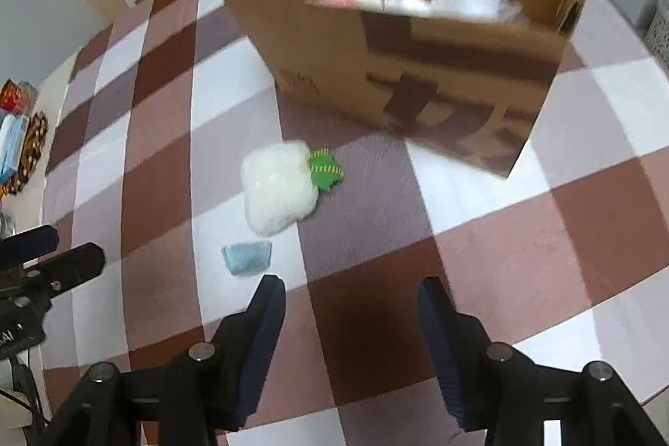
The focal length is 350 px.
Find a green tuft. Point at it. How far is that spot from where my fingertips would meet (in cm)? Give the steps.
Where the fingertips would meet: at (352, 287), depth ≈ 12.9 cm
Green tuft: at (325, 171), depth ≈ 28.1 cm
Ahead = object depth - fingertip depth = 28.1 - 12.9 = 15.2 cm
Right of the fingertips ≈ -2.0 cm
Down from the fingertips ≈ -5.1 cm
Straight-line distance = √(ahead² + right² + down²) = √(15.2² + (-2.0)² + (-5.1)²) = 16.2 cm
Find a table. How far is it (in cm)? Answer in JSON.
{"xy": [615, 195], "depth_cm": 23.7}
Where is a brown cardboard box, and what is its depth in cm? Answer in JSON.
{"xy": [414, 68], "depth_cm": 18.1}
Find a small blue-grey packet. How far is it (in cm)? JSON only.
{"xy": [246, 257], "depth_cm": 26.1}
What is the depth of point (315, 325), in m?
0.259
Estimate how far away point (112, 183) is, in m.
0.364
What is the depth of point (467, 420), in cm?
6.5
